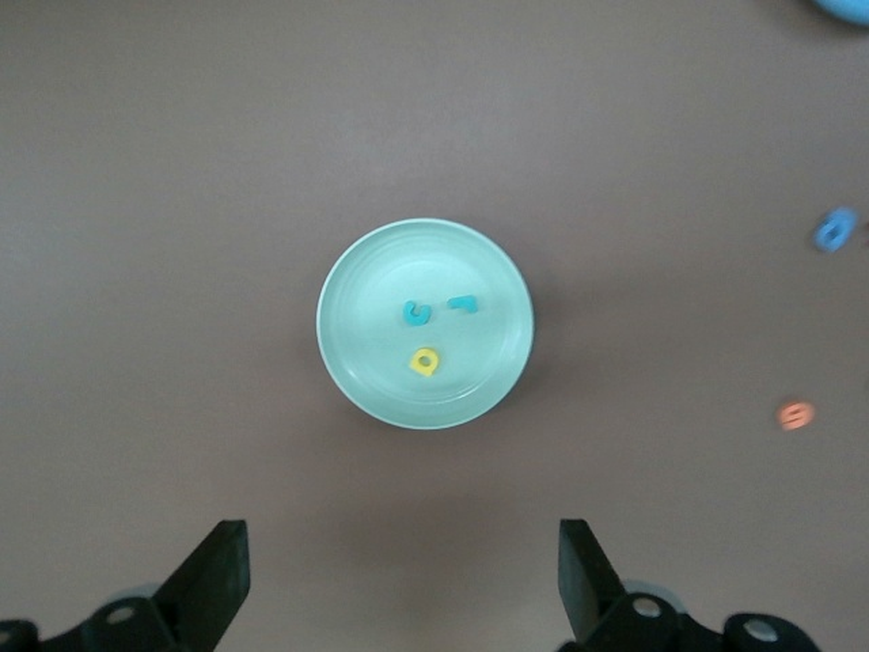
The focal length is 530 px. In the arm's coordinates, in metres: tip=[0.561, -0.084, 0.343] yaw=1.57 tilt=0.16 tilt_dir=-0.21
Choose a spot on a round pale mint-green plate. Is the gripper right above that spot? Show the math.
Round pale mint-green plate: pixel (427, 261)
Going straight down, the gripper lands at: (439, 308)
Offset right in the picture ~ -0.011 m
Offset up in the picture ~ 0.044 m
Picture right, in the arm's axes = (cos(yaw), sin(yaw)) = (cos(1.57), sin(1.57)) = (0.001, 1.000)
Picture up, in the arm's axes = (-sin(yaw), cos(yaw)) = (-1.000, 0.001)
Move = offset right * picture right + offset up * picture up = -0.011 * (0.001, 1.000) + 0.044 * (-1.000, 0.001) = (-0.044, -0.011) m
New position = tip + move = (0.561, -0.084) + (-0.044, -0.011) = (0.517, -0.095) m
Distance to move = sqrt((-0.044)**2 + (-0.011)**2) = 0.045 m
Lined up (within 0.02 m)? 0.045 >= 0.02, so no
